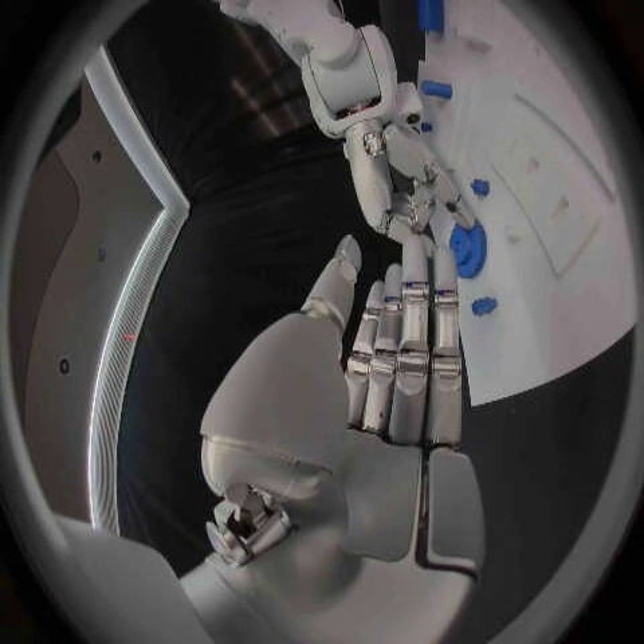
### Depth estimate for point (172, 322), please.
851mm.

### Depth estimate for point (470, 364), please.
177mm.

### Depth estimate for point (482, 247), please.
143mm.

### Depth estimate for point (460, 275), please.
186mm.

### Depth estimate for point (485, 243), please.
141mm.

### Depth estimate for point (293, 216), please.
985mm.

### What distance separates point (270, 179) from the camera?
1177mm.

